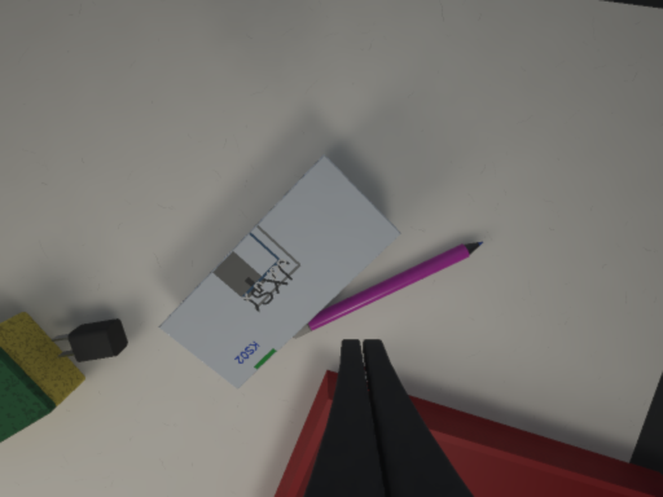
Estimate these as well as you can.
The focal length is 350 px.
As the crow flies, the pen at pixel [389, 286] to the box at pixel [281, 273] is 7.8 cm.
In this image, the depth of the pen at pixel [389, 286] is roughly 24.6 cm.
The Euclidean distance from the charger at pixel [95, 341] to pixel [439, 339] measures 24.4 cm.
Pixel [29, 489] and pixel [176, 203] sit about 27.3 cm from each other.
